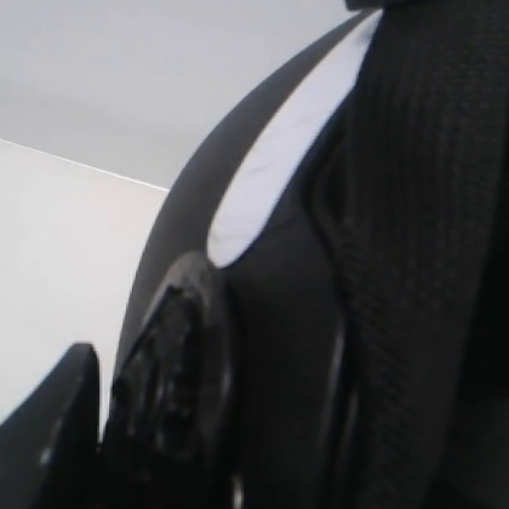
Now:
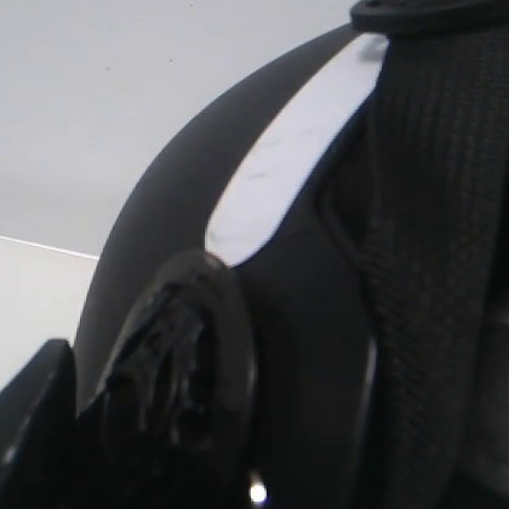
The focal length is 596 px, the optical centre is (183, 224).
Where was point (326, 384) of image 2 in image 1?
on the gripper
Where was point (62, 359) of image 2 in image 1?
on the gripper
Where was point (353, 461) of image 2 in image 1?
on the gripper
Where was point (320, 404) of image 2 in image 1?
on the gripper
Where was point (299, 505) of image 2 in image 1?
on the gripper
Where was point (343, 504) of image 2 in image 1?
on the gripper
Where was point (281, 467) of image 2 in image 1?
on the gripper
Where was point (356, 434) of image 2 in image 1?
on the gripper
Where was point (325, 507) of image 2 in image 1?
on the gripper
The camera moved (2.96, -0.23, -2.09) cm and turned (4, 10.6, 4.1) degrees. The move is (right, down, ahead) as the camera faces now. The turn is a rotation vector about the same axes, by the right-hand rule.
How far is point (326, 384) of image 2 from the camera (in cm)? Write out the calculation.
Match in image 1: it moves with the camera, so can't triangulate
Depth by eye ≈ 7.1 cm
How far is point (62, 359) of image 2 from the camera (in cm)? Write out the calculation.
Match in image 1: it moves with the camera, so can't triangulate
Depth by eye ≈ 10.3 cm
